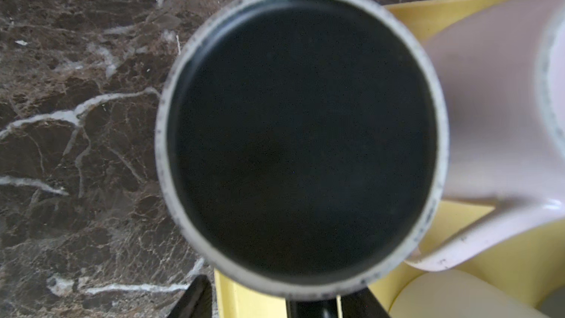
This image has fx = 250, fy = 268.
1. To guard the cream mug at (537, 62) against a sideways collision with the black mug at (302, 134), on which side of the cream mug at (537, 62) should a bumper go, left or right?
left
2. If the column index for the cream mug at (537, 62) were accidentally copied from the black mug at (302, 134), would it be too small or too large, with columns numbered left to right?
too small
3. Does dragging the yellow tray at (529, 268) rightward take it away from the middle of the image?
yes
